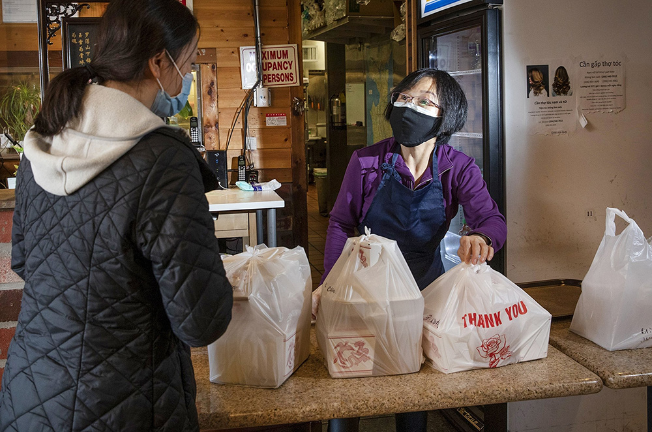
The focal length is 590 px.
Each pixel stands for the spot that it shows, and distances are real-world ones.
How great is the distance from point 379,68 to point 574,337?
5.00 m

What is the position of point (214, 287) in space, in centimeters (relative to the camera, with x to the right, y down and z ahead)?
(-21, 13, 110)

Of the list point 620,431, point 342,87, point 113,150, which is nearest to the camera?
point 113,150

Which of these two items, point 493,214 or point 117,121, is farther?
point 493,214

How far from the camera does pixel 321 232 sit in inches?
325

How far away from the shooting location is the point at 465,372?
150 centimetres

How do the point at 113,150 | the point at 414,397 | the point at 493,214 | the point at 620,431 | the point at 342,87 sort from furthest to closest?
1. the point at 342,87
2. the point at 620,431
3. the point at 493,214
4. the point at 414,397
5. the point at 113,150

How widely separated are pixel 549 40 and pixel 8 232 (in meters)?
2.34

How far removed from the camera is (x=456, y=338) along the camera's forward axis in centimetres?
147

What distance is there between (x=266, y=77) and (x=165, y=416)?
16.1ft

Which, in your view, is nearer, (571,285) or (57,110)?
(57,110)

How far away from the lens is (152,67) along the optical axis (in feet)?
3.76

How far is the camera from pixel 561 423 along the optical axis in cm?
245

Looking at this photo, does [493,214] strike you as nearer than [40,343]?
No

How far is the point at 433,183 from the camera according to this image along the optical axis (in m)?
2.14

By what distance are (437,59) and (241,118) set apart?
118 inches

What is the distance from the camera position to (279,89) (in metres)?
5.81

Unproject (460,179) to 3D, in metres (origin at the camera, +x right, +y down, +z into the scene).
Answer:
(0.49, -0.13, 2.15)

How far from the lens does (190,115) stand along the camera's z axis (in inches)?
224

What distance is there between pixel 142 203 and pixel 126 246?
3.3 inches

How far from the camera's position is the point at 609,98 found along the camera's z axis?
2.55 meters

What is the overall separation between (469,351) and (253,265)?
58 centimetres

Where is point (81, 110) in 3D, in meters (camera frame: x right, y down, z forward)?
(-0.45, -0.19, 1.08)
